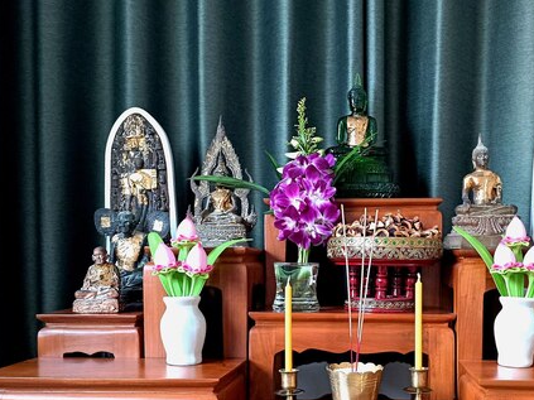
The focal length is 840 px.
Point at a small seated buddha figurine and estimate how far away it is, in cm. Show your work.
Location: (219, 198)
Edge pixels: (220, 117), (222, 241)
Size in pixels = √((222 − 220)² + (241 − 117)²) = 124 px
Actual size ≈ 20.3 cm
Distance from the camera = focal length × actual size / size in pixels = 840 × 20.3 / 124 = 137.5 cm
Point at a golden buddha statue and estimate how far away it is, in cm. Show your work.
Location: (480, 205)
Edge pixels: (467, 247), (480, 135)
Size in pixels = √((480 − 467)² + (247 − 135)²) = 113 px
Actual size ≈ 17.6 cm
Distance from the camera = focal length × actual size / size in pixels = 840 × 17.6 / 113 = 130.8 cm
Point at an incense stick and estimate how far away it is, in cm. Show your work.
Location: (347, 285)
Edge pixels: (342, 205), (352, 366)
Size in pixels = √((352 − 342)² + (366 − 205)²) = 161 px
Actual size ≈ 24.9 cm
Distance from the camera = focal length × actual size / size in pixels = 840 × 24.9 / 161 = 129.9 cm
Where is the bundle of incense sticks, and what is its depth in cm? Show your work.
Location: (362, 289)
Edge pixels: (355, 370), (365, 208)
Size in pixels = √((365 − 355)² + (370 − 208)²) = 162 px
Actual size ≈ 24.0 cm
Distance from the camera = focal length × actual size / size in pixels = 840 × 24.0 / 162 = 124.4 cm
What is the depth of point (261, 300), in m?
1.396
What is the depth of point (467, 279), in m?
1.242
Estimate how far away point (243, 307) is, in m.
1.266
